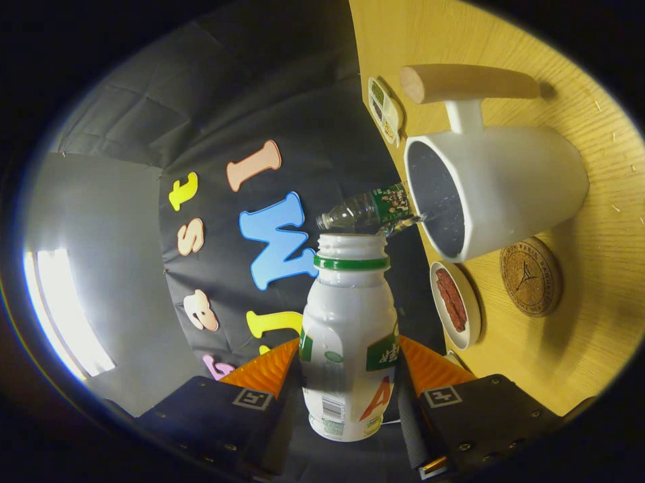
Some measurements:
depth at point <334, 191> (m): 0.774
distance the cork coaster at <531, 276> to the small dish at <455, 306> (m): 0.199
the white juice bottle at <349, 335> or the white cup at <493, 195> in front: white cup
depth excess of the small dish at <455, 306> over the cork coaster at <531, 276> (m): 0.174
measured distance point <517, 225> to point <490, 155> (m): 0.033
depth to point <497, 233> (m): 0.064
measured depth of point <517, 225> (m): 0.061
the white cup at <493, 195> distance from the white juice bottle at <349, 335> (m): 0.085
